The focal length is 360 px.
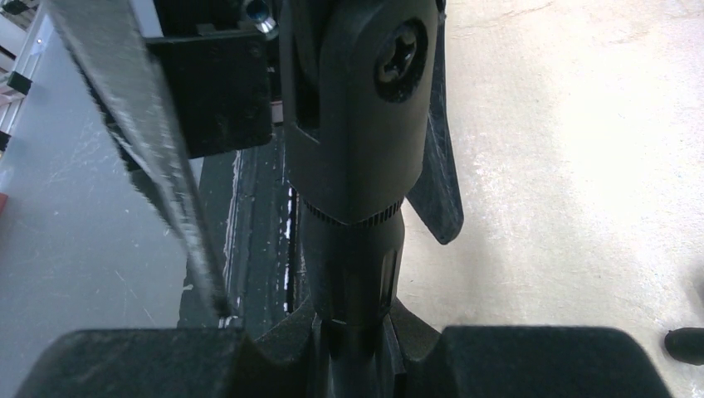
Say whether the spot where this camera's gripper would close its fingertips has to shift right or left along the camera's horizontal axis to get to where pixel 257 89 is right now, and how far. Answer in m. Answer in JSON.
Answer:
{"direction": "left", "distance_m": 0.038}

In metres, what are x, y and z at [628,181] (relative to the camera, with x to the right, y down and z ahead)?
(0.189, -0.016, 0.249)

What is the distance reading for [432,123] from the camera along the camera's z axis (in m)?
0.120

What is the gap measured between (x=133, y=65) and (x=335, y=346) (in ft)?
0.299

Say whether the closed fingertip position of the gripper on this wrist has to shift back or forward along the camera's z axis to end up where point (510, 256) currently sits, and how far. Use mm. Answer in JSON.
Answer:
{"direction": "forward", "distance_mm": 113}

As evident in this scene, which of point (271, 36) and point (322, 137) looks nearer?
point (322, 137)

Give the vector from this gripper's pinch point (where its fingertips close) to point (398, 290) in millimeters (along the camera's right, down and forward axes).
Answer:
(33, 31, 132)

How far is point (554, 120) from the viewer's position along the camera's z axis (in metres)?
0.282

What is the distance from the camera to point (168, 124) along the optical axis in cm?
9.4

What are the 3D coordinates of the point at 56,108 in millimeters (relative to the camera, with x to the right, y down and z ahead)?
(-462, -146, 545)

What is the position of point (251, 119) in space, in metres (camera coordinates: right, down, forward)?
(-0.045, -0.035, 0.152)

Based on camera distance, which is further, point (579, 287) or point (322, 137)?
point (579, 287)

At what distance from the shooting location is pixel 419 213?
13.8 centimetres

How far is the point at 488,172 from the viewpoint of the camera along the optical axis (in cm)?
28.7

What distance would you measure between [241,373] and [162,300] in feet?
1.211

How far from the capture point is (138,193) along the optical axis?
1.349ft

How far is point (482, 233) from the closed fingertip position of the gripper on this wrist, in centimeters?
15.8

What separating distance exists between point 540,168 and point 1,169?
72.6cm

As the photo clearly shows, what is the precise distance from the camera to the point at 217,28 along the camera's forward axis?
13.5cm

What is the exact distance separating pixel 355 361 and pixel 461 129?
0.250 metres

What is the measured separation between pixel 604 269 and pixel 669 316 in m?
0.041

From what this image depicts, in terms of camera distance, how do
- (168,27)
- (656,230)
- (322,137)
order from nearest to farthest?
(322,137) → (168,27) → (656,230)

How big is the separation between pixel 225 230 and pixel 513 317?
0.861 feet

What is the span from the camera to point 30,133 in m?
0.547

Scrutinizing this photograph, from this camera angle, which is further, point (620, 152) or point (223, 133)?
point (620, 152)

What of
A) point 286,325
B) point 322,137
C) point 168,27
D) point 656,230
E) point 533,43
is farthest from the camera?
point 533,43

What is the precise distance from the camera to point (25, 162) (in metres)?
0.519
